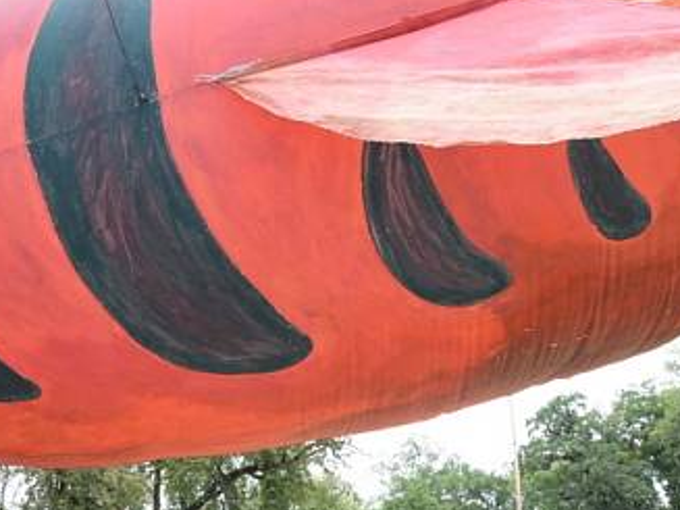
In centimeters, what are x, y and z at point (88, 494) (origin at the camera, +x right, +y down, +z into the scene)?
(-574, 546, 2182)

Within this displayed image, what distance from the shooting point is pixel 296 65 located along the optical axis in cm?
174

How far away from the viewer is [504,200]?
1.87m

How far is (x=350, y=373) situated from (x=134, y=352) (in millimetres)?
449

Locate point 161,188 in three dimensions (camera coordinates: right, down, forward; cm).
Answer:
(-34, -13, 186)

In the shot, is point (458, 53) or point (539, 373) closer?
point (458, 53)

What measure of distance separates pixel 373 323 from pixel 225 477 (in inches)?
907

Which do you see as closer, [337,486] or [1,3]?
[1,3]

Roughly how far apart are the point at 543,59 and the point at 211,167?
0.65 metres

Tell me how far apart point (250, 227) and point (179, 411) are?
498 millimetres

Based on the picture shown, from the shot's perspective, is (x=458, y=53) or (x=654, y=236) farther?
(x=654, y=236)

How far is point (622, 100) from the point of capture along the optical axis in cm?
144

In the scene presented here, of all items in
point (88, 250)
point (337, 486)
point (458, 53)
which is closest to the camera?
point (458, 53)

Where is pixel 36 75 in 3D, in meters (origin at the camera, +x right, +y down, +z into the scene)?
(-0.63, -0.37, 1.98)

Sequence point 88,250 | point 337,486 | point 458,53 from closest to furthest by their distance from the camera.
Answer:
point 458,53
point 88,250
point 337,486

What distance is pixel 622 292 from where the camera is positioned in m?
2.00

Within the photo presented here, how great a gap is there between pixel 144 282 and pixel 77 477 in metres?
21.2

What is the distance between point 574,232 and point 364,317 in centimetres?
42

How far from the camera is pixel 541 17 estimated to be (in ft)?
5.44

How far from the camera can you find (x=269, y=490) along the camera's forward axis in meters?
23.8

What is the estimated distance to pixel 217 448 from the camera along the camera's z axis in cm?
236

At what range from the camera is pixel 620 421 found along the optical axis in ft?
205

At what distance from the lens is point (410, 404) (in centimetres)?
222
